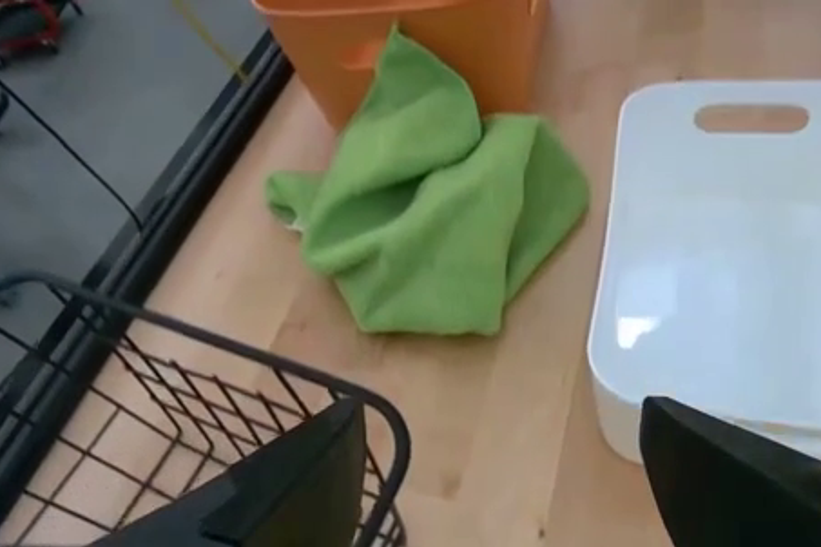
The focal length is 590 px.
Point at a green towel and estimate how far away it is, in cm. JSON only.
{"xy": [446, 201], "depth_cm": 33.3}
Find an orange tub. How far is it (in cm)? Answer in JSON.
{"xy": [482, 33], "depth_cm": 35.9}
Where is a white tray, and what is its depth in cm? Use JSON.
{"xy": [756, 308], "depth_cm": 32.7}
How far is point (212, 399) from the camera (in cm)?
36.3
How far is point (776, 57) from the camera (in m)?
0.45
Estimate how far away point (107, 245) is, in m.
2.00
